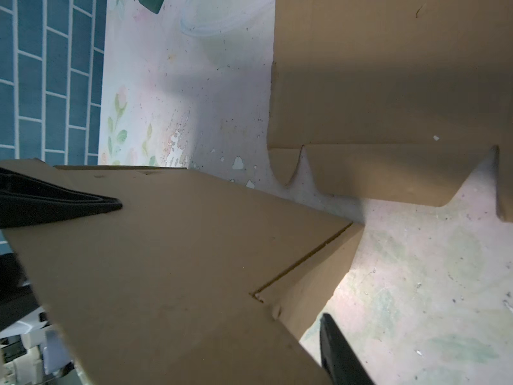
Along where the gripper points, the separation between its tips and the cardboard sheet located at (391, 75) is 16.0 centimetres.
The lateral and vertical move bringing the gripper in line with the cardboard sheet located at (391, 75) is 10.5 centimetres right and 9.4 centimetres up.
